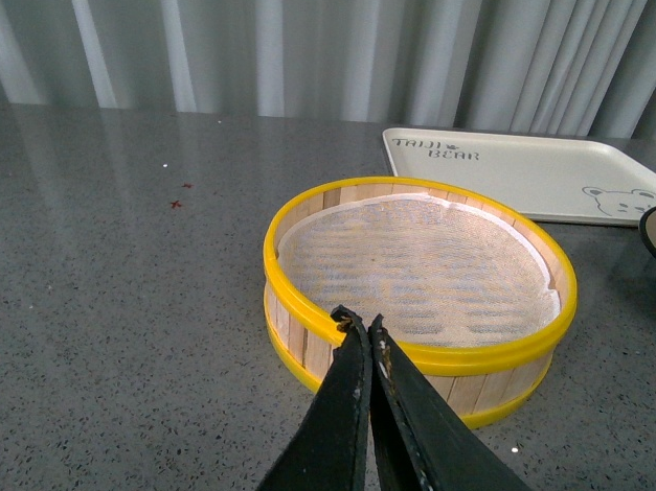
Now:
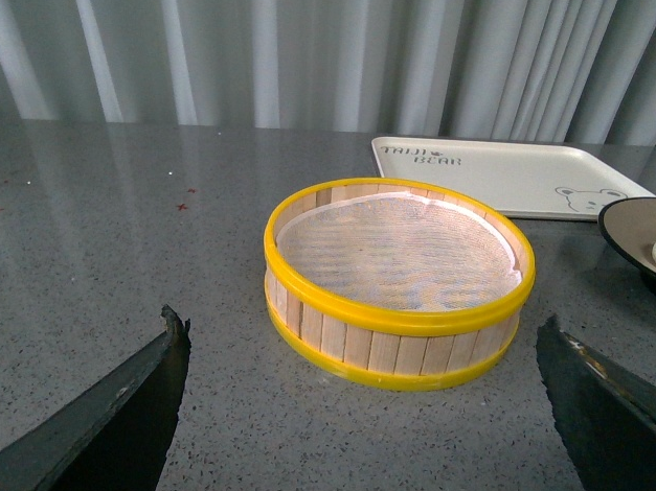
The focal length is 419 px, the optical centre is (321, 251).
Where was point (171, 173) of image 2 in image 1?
[165, 166]
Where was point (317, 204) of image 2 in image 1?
[324, 206]
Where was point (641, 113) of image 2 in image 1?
out of view
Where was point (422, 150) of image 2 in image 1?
[436, 143]
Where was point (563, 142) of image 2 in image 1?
[587, 136]
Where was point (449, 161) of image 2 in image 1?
[466, 155]
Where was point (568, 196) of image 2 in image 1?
[597, 197]
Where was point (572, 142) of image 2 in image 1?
[597, 136]
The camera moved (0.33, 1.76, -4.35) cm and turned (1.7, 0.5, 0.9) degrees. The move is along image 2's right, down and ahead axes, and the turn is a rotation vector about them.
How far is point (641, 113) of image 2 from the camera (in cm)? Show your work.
In image 1: out of view, so can't triangulate
Depth by eye ≈ 80.0 cm
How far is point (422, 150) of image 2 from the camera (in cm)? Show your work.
In image 1: (436, 143)
Lens distortion: small
Corrected for the turn = (436, 143) rotated by (-1.7, -0.5, -0.9) degrees = (430, 155)
Shift in x = 430 − 422 = 8 px, too small to triangulate
Depth by eye ≈ 73.6 cm
